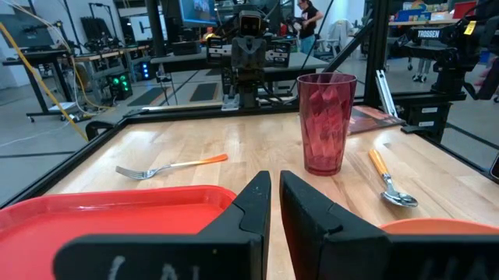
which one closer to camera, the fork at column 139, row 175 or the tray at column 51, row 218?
The tray.
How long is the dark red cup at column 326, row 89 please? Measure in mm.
176 mm.
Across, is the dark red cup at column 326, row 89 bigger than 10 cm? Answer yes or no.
No.
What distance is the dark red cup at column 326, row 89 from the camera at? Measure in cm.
37 cm.
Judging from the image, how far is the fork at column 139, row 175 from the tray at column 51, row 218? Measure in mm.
143 mm.
